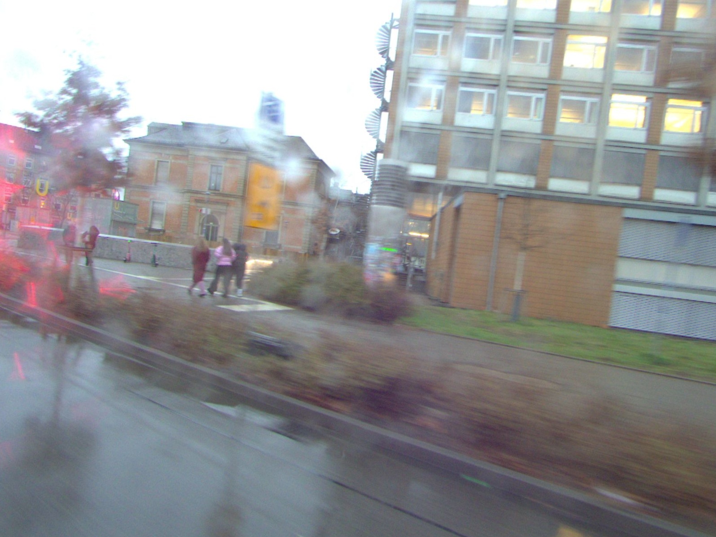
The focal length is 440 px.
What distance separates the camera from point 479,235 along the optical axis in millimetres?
18451

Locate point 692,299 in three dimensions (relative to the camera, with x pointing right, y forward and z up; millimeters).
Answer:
(13136, 16707, -1186)

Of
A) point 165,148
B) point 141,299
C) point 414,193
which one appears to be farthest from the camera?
point 165,148

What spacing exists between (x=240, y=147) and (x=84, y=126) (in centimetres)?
517

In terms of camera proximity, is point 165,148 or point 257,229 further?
point 165,148

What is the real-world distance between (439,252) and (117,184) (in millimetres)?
18022

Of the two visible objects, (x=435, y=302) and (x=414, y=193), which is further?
(x=414, y=193)

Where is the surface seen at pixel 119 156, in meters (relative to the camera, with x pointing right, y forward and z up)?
(-4.64, 9.03, 2.10)

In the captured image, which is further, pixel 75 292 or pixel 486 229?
pixel 486 229

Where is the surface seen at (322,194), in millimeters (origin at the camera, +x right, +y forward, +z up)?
(-513, 6608, 1039)

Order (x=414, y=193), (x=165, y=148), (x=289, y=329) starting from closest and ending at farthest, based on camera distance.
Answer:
1. (x=289, y=329)
2. (x=414, y=193)
3. (x=165, y=148)

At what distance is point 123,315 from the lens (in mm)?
7617

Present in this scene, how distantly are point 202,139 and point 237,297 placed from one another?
2124 millimetres

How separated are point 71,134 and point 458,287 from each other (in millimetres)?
13970

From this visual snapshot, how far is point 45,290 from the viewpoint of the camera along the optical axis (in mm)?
10693

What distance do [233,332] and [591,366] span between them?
678 cm

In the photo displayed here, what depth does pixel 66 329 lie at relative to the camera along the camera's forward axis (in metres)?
7.69

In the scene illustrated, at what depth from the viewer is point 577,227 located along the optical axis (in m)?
17.6

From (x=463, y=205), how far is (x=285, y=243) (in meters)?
13.4

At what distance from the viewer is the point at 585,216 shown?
17.6m

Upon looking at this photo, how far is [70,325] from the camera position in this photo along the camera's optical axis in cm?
769

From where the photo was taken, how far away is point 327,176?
21.6 ft

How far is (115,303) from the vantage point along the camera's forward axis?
843cm
